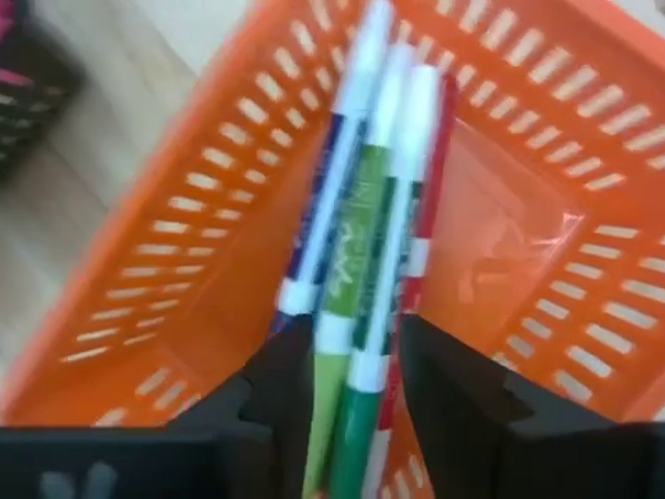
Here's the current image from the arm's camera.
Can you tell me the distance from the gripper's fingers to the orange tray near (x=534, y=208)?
About 0.073 meters straight-line.
